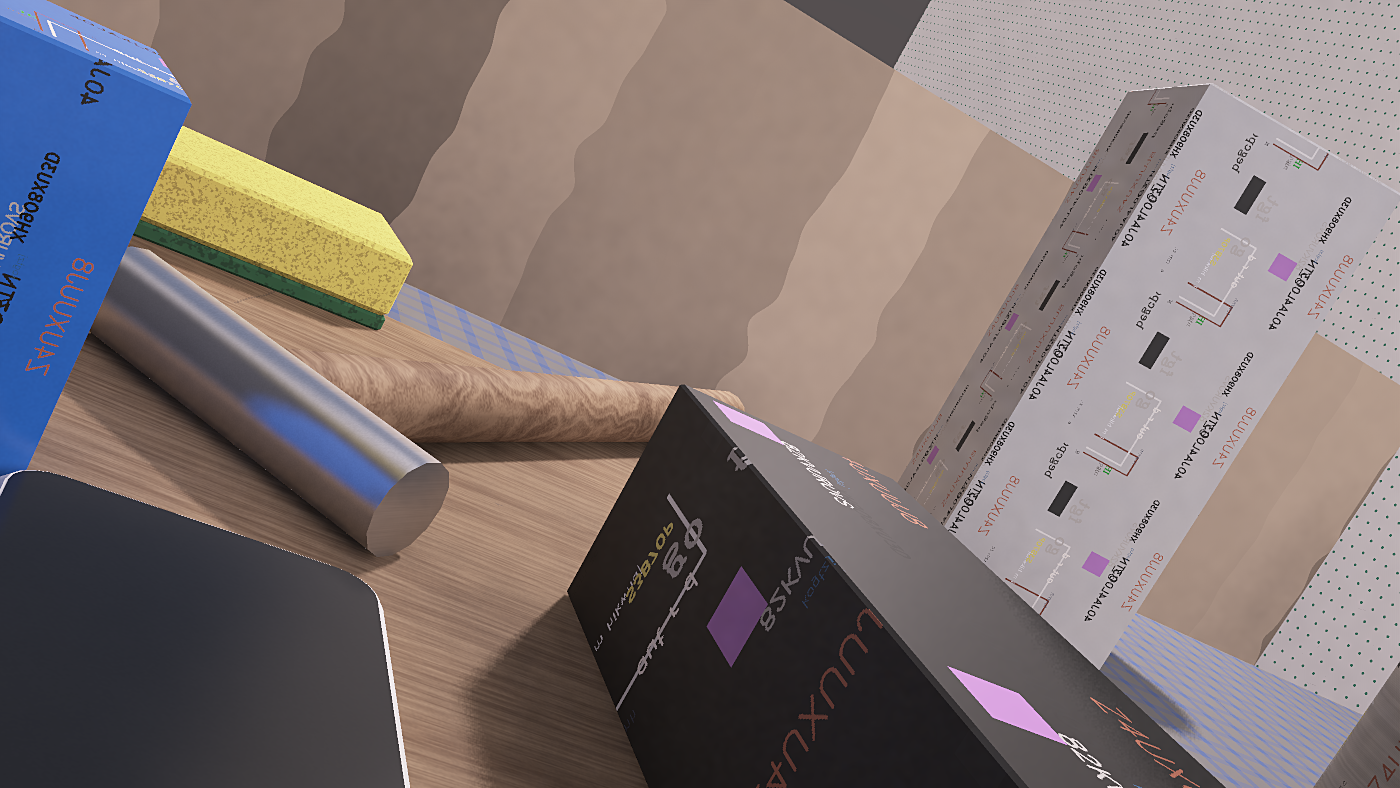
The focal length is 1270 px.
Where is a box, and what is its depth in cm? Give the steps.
Pixel: (1141, 351)
Opposite edges: (1015, 282), (1250, 432)
Span in pixels = sqrt((1250 - 1015)**2 + (432 - 282)**2) = 279 px
True span ~ 9.6 cm
Distance = focal length * true span / span in pixels = 1270 * 9.6 / 279 = 43.7 cm
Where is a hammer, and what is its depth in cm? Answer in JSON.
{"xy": [333, 429], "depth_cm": 30.1}
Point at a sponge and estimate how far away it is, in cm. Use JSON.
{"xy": [274, 230], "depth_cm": 46.1}
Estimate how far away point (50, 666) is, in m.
0.190
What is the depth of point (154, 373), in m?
0.322
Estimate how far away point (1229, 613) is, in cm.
113.3
